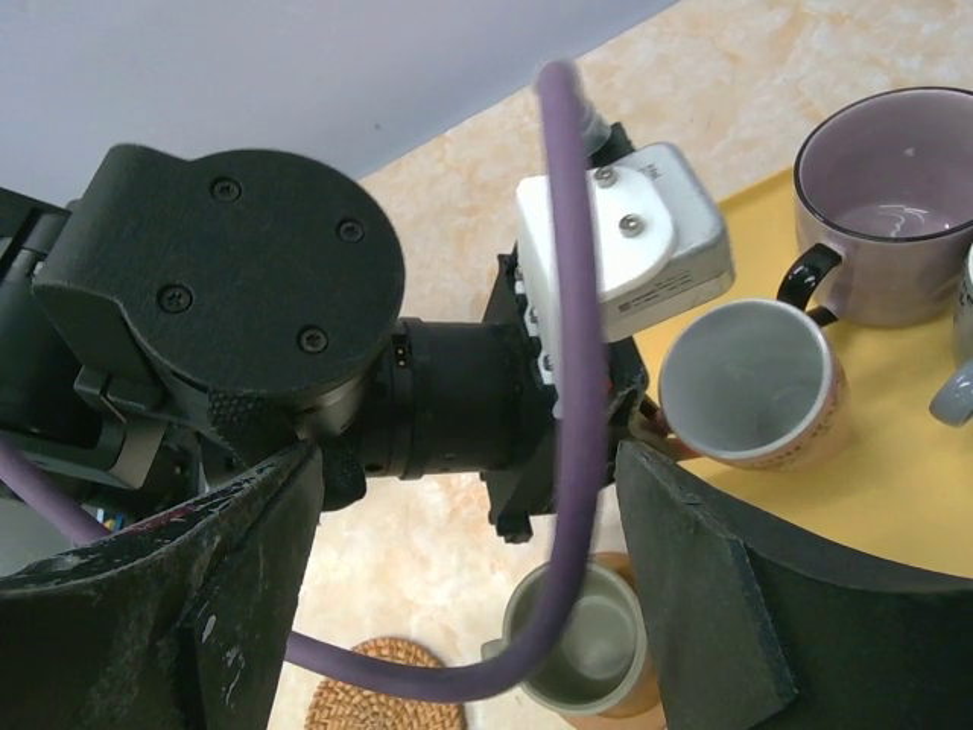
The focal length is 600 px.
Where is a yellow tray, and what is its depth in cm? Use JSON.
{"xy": [893, 498], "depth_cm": 28.7}
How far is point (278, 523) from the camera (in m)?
0.11
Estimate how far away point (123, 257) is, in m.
0.11
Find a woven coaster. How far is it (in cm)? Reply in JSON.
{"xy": [342, 706], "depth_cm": 35.3}
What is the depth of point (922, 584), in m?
0.06
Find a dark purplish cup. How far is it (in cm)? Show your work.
Position in the image: (884, 174)
Opposite edges: (872, 324), (883, 93)
Apparent size = √((883 − 872)² + (324 − 93)²) = 231 px
Physical size ≈ 11.3 cm
Depth = focal length × physical size ÷ apparent size = 600 × 11.3 ÷ 231 = 29.4 cm
